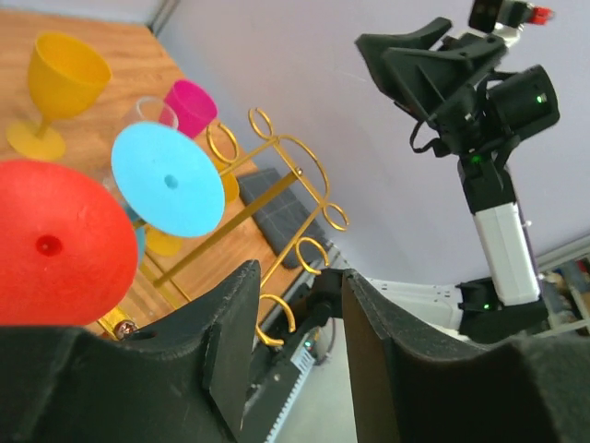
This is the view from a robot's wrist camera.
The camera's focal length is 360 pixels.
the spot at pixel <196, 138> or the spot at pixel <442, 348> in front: The spot at pixel <442, 348>.
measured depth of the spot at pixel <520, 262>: 47.6 centimeters.
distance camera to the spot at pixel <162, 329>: 7.5 centimeters.
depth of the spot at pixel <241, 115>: 94.4 centimeters.
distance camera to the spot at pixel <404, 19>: 71.9 centimeters.
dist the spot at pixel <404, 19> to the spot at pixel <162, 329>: 81.2 centimeters.
